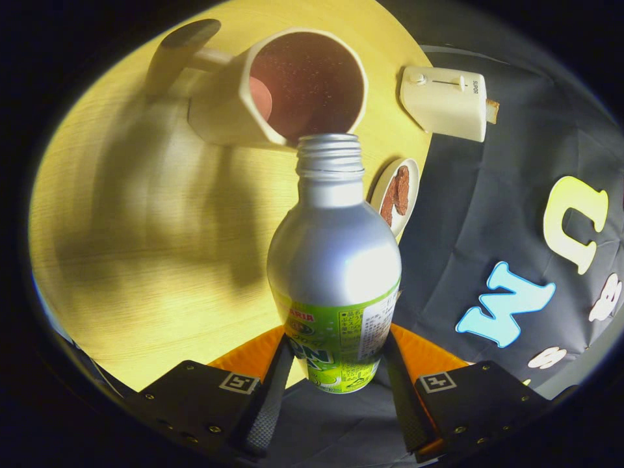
closer to camera: the small plate @ x=410, y=205 or the spot @ x=281, y=88?
=> spot @ x=281, y=88
How far does the spot @ x=281, y=88 sit from point x=340, y=285? [centimeters] Number only.
=> 20.9
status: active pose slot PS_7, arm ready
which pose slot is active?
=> PS_7
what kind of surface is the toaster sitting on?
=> light wood-look tabletop
How far are the small plate @ x=410, y=205 and the bottle @ x=333, y=273 from each other? [centimeters] Number only.
=> 55.0
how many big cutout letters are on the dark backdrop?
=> two
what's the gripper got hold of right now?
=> a silver metal bottle with a green label
